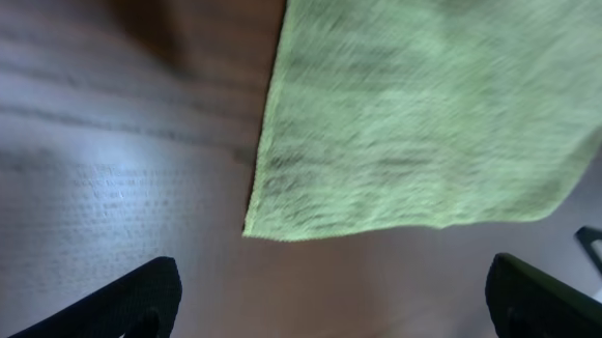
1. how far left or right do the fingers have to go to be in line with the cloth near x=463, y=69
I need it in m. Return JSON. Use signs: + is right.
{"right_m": 0.073}
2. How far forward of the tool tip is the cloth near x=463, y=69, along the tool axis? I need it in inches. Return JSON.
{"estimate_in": 4.3}
